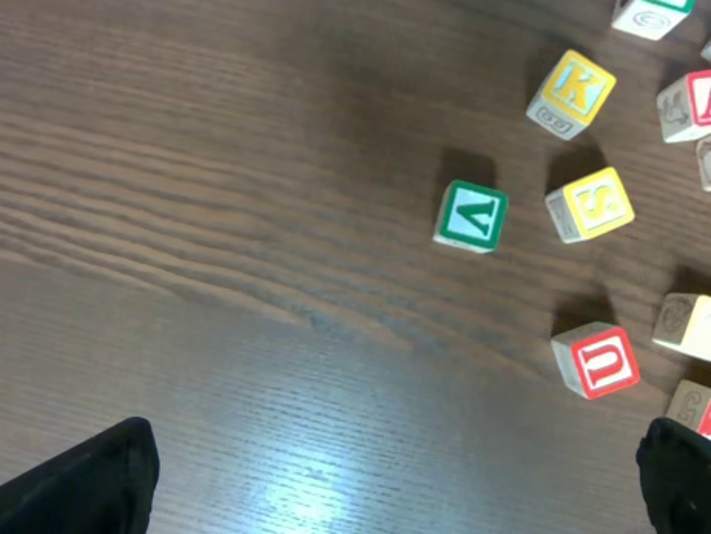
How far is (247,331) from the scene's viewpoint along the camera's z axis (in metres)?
0.290

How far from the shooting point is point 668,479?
85 millimetres

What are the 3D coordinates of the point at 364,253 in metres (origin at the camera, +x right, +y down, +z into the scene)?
(0.006, -0.007, 0.287)

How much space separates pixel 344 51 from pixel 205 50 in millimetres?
80

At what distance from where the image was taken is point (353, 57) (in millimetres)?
290

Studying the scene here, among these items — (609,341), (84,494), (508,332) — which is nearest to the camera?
(84,494)

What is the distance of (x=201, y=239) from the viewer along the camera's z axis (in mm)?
293

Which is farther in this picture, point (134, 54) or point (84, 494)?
point (134, 54)

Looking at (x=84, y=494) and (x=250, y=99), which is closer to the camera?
(x=84, y=494)

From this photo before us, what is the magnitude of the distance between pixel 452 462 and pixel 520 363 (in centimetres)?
6.8

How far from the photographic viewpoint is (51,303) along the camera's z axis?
0.977 feet

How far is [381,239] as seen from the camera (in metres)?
0.286

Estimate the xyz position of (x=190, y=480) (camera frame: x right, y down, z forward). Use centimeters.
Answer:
(-9.3, 12.2, 29.0)

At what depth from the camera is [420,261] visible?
284 mm

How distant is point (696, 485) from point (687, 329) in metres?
0.205

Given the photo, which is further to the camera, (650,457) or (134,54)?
(134,54)

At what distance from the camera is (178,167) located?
0.967 feet

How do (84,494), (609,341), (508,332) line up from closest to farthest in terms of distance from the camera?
(84,494)
(609,341)
(508,332)

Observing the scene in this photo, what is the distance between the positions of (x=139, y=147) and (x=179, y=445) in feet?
0.563

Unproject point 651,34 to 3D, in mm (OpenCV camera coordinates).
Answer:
(169, -133, 273)

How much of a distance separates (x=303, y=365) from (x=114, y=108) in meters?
0.182

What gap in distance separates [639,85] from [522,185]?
9.1 centimetres

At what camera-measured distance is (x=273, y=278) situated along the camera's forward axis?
29.0 cm
